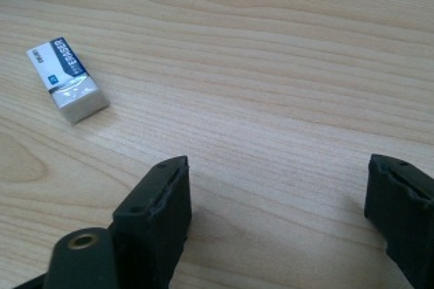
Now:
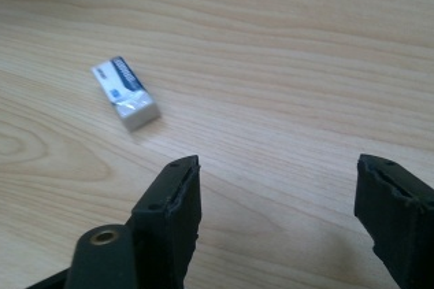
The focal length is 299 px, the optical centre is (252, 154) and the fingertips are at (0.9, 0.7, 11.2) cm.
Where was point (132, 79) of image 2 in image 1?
[73, 63]
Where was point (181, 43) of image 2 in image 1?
[136, 23]
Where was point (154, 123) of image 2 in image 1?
[100, 114]
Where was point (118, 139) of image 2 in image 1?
[58, 132]
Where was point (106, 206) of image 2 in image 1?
[38, 211]
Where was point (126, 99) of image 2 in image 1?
[65, 85]
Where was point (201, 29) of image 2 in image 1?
[160, 8]
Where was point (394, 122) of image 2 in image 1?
[371, 109]
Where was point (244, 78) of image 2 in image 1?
[205, 62]
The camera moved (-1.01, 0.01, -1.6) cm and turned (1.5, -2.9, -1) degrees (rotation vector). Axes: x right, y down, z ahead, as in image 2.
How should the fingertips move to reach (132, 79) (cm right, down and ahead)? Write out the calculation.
Same point in image 1: (73, 63)
Lens distortion: small
Without the rotation = (73, 63) rotated by (-1.5, 2.9, 1) degrees = (96, 71)
Shift in x = 96 − 132 = -36 px
Pixels from centre = 96 − 252 = -156 px
Depth = (focal length × move right − pixels from centre × move ahead) / shift = (299 × (-1.01) − (-156) × (-1.6)) / (-36) = (-301.99 − 249.6) / (-36) = -551.59 / (-36) = 15.3 cm
Right of the camera = (x − centre x) × depth / focal length = (132 − 252) × 15.3 / 299 = -6.1 cm
Down from the camera = (y − centre y) × depth / focal length = (79 − 154) × 15.3 / 299 = -3.8 cm
Offset = (right, down, depth) − fingertips = (-6.1, -3.8, 15.3) − (0.9, 0.7, 11.2) = (-7.0, -4.5, 4.1) cm
Would closing now pinch that exact spot? no
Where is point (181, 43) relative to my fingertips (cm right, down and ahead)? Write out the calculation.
Same point in image 1: (136, 23)
Lens distortion: small
Without the rotation = (136, 23) rotated by (-1.5, 2.9, 1) degrees = (156, 33)
Shift in x = 156 − 181 = -25 px
Pixels from centre = 156 − 252 = -96 px
Depth = (focal length × move right − pixels from centre × move ahead) / shift = (299 × (-1.01) − (-96) × (-1.6)) / (-25) = (-301.99 − 153.6) / (-25) = -455.59 / (-25) = 18.2 cm
Right of the camera = (x − centre x) × depth / focal length = (181 − 252) × 18.2 / 299 = -4.3 cm
Down from the camera = (y − centre y) × depth / focal length = (43 − 154) × 18.2 / 299 = -6.8 cm
Offset = (right, down, depth) − fingertips = (-4.3, -6.8, 18.2) − (0.9, 0.7, 11.2) = (-5.2, -7.5, 7.0) cm
Would closing now pinch that exact spot? no
